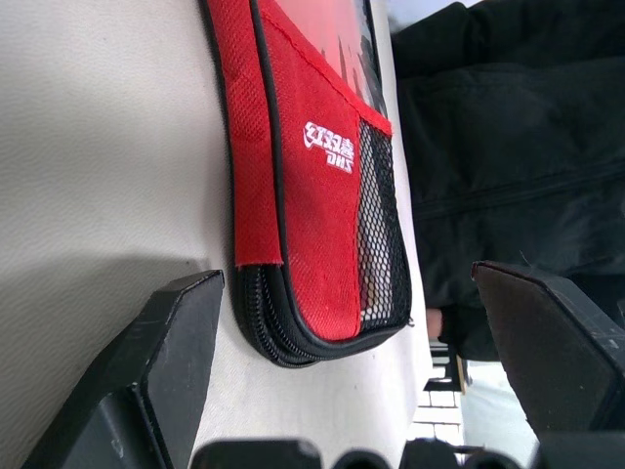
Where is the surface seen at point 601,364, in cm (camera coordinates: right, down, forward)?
(4.7, 2.1, 6.2)

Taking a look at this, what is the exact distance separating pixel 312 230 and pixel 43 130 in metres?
0.087

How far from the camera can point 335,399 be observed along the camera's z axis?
0.573 feet

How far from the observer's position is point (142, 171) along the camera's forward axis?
3.76 inches

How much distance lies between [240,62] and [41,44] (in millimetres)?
58

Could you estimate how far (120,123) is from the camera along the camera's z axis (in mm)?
91

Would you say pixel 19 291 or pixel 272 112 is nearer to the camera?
pixel 19 291

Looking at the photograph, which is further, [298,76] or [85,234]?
[298,76]

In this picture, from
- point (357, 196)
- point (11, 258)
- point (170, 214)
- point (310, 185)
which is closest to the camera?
point (11, 258)

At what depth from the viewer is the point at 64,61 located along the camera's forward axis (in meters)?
0.080

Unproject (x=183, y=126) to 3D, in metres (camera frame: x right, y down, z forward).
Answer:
(-0.037, -0.031, 0.109)

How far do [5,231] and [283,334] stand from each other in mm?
77

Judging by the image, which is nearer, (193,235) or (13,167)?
(13,167)

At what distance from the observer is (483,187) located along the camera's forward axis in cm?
63.4

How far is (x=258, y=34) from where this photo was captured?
0.403 feet

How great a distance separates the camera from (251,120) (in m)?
0.122

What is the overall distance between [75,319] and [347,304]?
0.355ft

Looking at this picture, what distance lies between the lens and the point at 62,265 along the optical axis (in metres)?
0.075

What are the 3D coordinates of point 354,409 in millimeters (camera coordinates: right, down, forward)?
(21, 89, 197)

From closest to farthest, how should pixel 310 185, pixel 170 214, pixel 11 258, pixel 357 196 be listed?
pixel 11 258 → pixel 170 214 → pixel 310 185 → pixel 357 196

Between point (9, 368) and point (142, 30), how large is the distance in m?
0.084

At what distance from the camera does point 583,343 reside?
6.3 centimetres

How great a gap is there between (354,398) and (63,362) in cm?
15.3
